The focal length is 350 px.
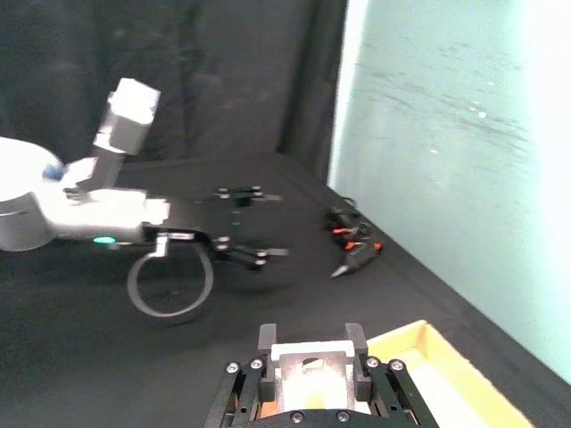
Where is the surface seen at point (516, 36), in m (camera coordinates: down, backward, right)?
(-0.324, -0.629, 0.418)

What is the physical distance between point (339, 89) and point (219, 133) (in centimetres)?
38.2

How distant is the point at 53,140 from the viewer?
2.442 feet

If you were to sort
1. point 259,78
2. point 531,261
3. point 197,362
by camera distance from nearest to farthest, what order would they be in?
1. point 197,362
2. point 531,261
3. point 259,78

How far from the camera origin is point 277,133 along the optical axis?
976mm

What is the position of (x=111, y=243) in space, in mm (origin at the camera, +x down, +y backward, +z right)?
(30, -357, -176)

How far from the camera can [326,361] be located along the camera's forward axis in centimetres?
14.1

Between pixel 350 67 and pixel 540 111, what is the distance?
0.526 meters

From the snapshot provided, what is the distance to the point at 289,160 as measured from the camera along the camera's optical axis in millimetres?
839

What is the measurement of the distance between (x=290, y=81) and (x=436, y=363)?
0.763 meters

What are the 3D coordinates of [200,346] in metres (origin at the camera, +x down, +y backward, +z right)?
(0.139, -0.370, -0.089)

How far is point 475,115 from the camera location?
0.719 m

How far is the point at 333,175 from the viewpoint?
1.166 meters

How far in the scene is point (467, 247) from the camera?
2.554 feet

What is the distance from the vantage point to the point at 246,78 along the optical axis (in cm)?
86.4

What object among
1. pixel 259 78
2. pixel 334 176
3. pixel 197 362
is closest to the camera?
pixel 197 362

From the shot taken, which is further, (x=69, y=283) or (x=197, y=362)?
(x=69, y=283)

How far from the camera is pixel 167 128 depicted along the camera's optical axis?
0.835m

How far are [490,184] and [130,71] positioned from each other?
78.6 cm

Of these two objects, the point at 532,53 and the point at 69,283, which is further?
the point at 532,53

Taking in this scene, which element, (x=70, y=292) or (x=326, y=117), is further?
(x=326, y=117)

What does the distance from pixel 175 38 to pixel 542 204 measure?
798mm

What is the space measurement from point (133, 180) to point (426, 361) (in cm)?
57.4
